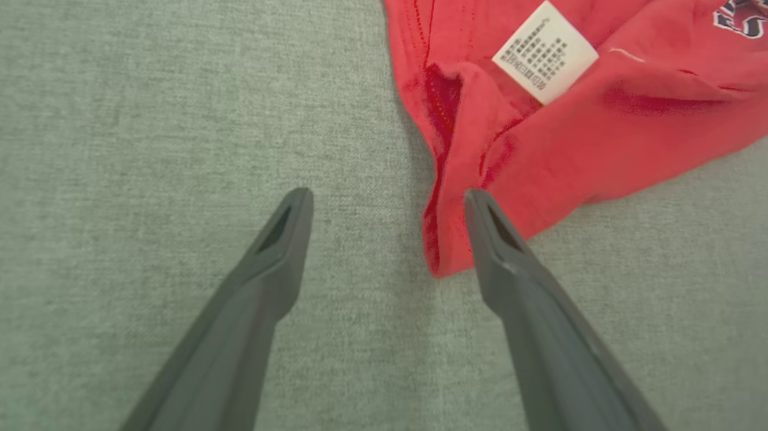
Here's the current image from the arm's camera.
For the white printed care label, the width is 2.8 centimeters.
The estimated depth of the white printed care label from the camera is 13.3 centimeters.
